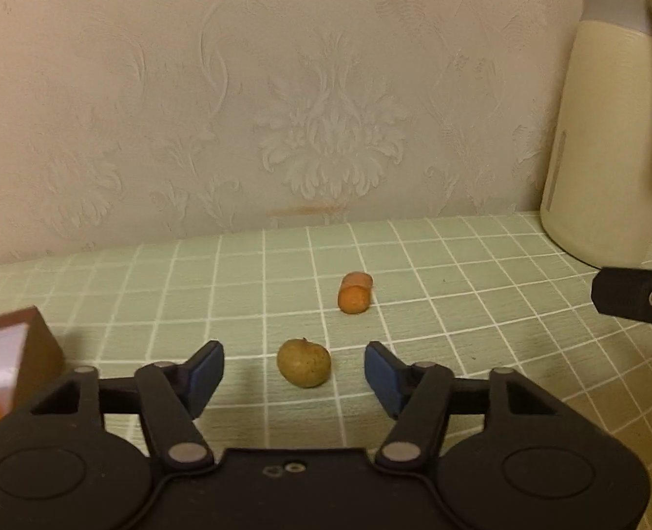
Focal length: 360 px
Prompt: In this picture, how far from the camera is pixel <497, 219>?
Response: Roughly 33.1 centimetres.

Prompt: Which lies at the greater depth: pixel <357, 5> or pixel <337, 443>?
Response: Pixel <357, 5>.

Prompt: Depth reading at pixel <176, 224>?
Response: Roughly 32.5 centimetres.

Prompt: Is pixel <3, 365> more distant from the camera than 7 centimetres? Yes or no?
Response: Yes.

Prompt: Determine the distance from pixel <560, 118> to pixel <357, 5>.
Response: Roughly 20.6 centimetres.

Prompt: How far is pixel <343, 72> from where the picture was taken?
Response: Roughly 27.1 centimetres.

